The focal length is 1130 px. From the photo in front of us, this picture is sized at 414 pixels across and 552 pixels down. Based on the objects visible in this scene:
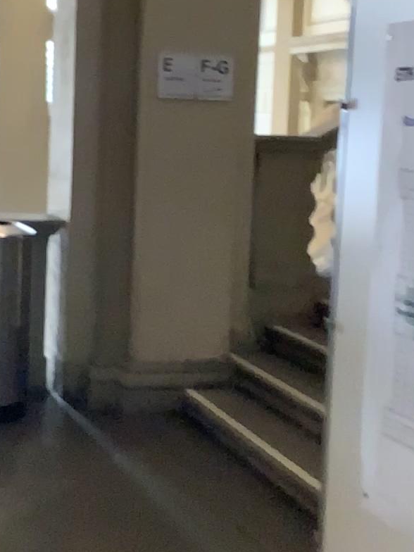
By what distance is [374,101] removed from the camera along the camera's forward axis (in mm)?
2860

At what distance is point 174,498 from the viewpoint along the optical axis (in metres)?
4.75

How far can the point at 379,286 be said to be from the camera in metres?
2.92

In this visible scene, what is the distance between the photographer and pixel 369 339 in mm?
2987
